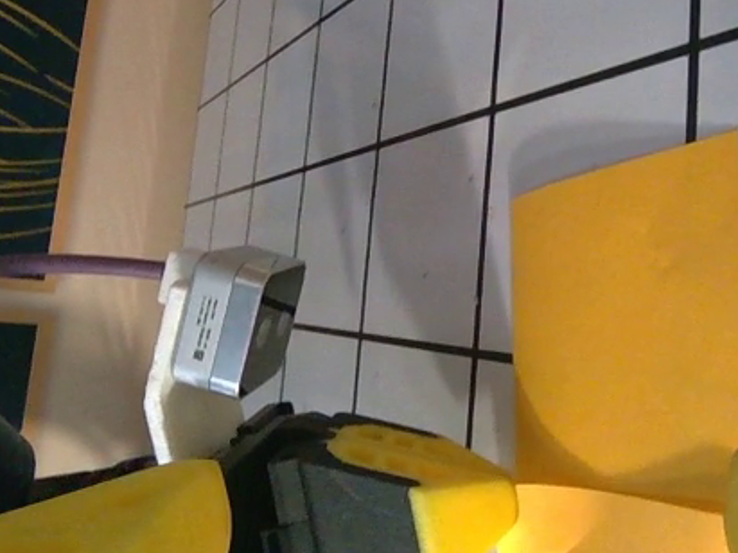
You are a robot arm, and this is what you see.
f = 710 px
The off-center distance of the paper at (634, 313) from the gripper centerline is 5.3 cm to the right.
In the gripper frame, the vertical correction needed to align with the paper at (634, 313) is 4.8 cm down.
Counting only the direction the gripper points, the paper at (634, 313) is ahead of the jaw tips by 11.6 cm.
